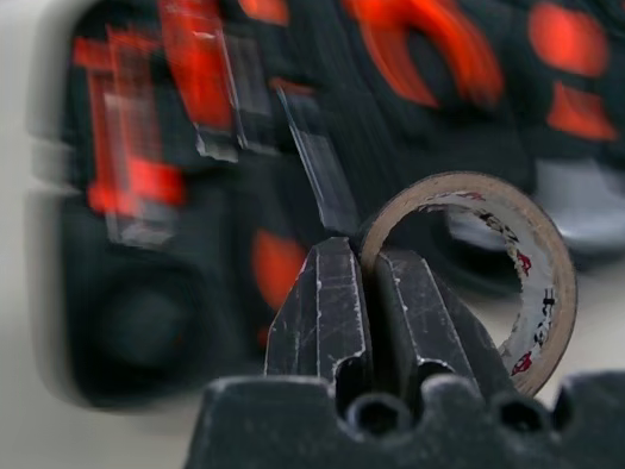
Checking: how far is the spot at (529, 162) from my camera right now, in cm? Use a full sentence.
From the viewpoint of this photo, the spot at (529, 162) is 19.2 cm away.
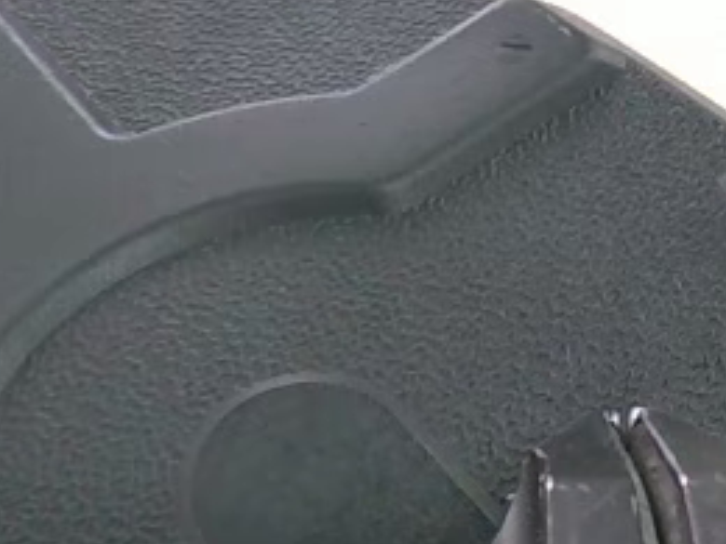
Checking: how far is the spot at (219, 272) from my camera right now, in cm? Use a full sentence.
From the viewpoint of this photo, the spot at (219, 272) is 12.4 cm away.
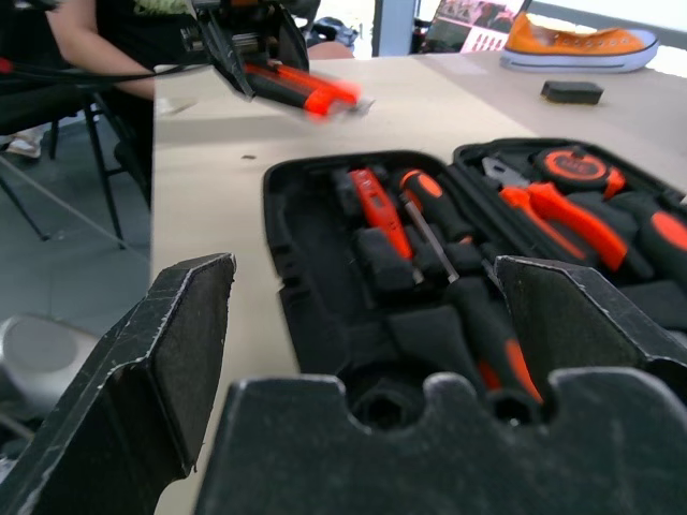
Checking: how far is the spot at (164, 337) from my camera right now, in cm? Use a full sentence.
From the viewpoint of this photo, the spot at (164, 337) is 6.1 cm away.
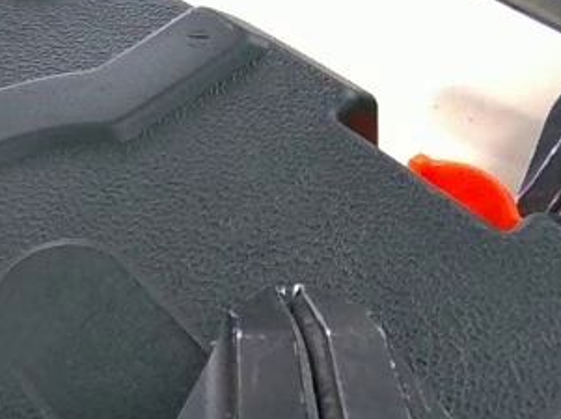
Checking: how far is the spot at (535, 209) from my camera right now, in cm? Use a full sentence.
From the viewpoint of this photo, the spot at (535, 209) is 15.6 cm away.
